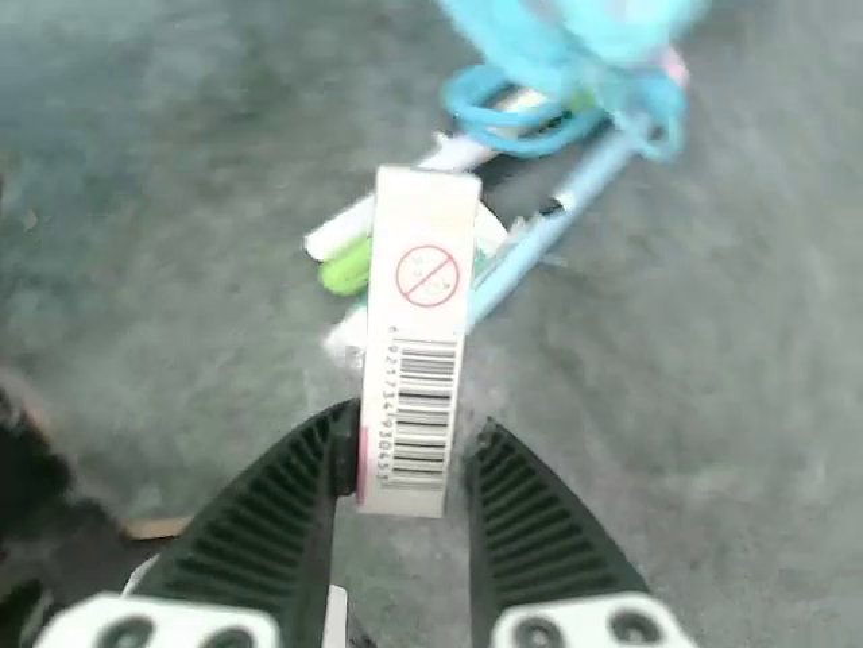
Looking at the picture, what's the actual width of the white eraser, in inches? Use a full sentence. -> The span of the white eraser from edge to edge is 0.7 inches.
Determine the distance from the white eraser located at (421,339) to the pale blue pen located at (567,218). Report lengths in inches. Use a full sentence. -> The direct distance between the white eraser and the pale blue pen works out to 5.9 inches.
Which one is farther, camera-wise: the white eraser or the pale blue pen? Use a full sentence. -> Seen from the camera, of the white eraser and the pale blue pen the further one is the pale blue pen.
